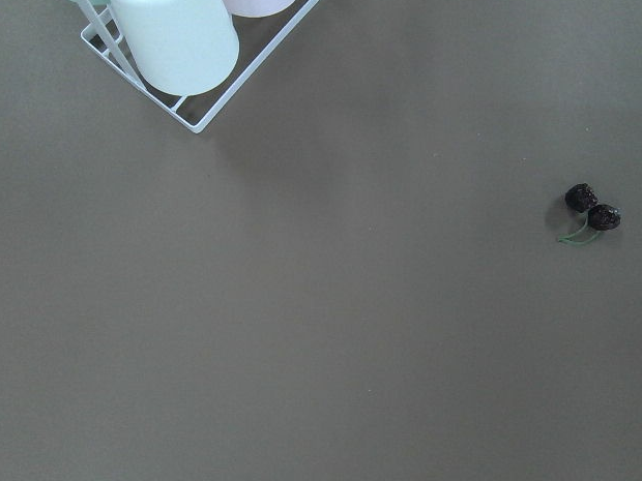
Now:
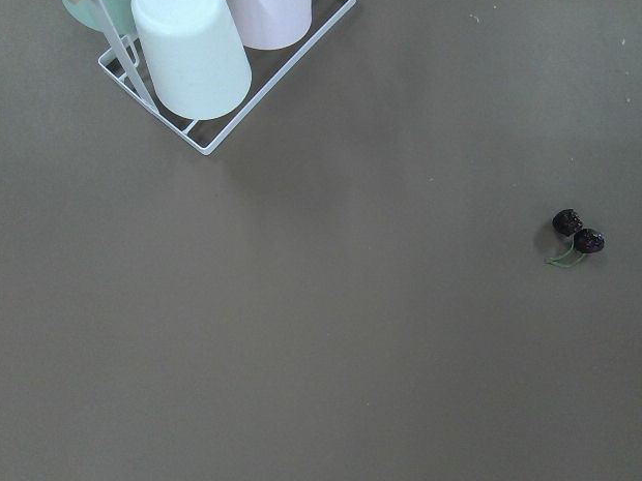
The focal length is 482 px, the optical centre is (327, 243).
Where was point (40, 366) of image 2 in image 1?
[33, 356]
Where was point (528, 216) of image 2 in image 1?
[539, 192]
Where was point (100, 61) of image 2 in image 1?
[83, 36]
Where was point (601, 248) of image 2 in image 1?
[616, 225]
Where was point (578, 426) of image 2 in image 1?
[589, 411]
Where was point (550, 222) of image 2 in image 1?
[562, 198]
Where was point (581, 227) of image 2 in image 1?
[596, 202]
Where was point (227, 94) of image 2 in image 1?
[212, 67]
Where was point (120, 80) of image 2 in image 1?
[104, 55]
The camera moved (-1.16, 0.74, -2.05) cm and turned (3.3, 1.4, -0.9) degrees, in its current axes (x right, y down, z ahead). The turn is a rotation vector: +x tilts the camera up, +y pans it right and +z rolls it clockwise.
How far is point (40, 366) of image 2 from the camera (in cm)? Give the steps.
Match in image 1: (33, 356)
Lens distortion: small
Corrected for the turn = (33, 356) rotated by (-3.3, -1.4, 0.9) degrees = (10, 383)
Shift in x = 10 - 40 = -30 px
Pixels from centre = 10 - 327 = -317 px
Depth = (focal length · move right - pixels from centre · move ahead) / shift = (482 · (-1.16) - (-317) · (-2.05)) / (-30) = (-559.12 - 649.85) / (-30) = -1208.97 / (-30) = 40.3 cm
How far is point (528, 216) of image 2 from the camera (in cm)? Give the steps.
Match in image 1: (539, 192)
Lens distortion: small
Corrected for the turn = (539, 192) rotated by (-3.3, -1.4, 0.9) degrees = (525, 224)
Shift in y = 224 - 216 = 8 px, too small to triangulate
Estimated depth ≈ 46.8 cm
